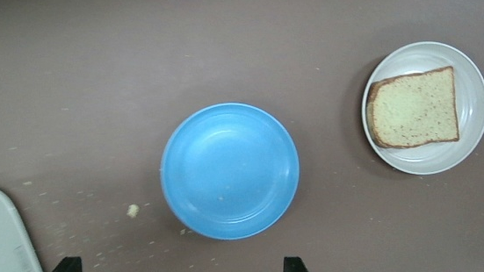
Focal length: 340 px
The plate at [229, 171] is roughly twenty centimetres across.
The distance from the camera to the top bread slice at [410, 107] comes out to fifty centimetres.
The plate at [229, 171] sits fifty centimetres from the camera.
